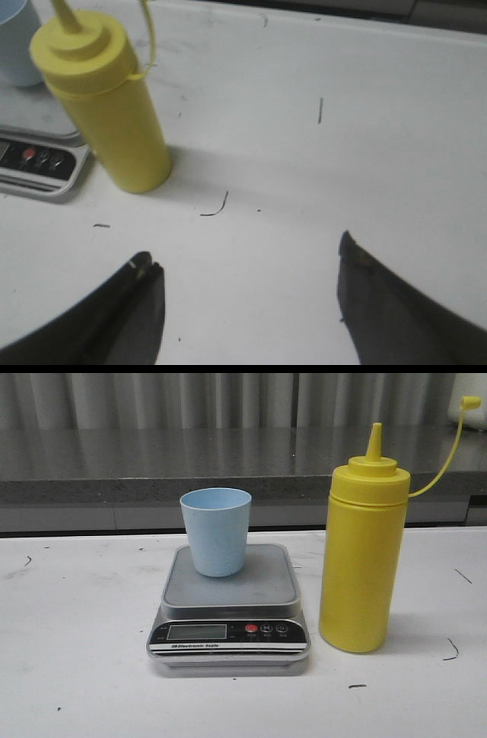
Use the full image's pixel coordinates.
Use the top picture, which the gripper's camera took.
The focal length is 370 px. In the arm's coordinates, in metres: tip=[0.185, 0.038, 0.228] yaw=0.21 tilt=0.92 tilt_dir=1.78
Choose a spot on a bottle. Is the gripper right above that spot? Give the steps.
Bottle: pixel (110, 106)
Spot straight below the gripper: (253, 359)
Gap right in the image ≈ -0.093 m
Gap up in the image ≈ 0.141 m
Image right, in the arm's axes = (cos(yaw), sin(yaw)) = (cos(0.21), sin(0.21)) = (0.978, 0.208)
Image up, in the arm's axes = (-sin(yaw), cos(yaw)) = (-0.208, 0.978)
Move = gap right × image right + gap up × image up = -0.093 × (0.978, 0.208) + 0.141 × (-0.208, 0.978) = (-0.120, 0.119) m
New position = tip + move = (0.185, 0.038) + (-0.120, 0.119) = (0.065, 0.157) m
Length of the move = √((-0.120)² + 0.119²) = 0.169 m
Lined up (within 0.02 m)? 0.169 ≥ 0.02, so no
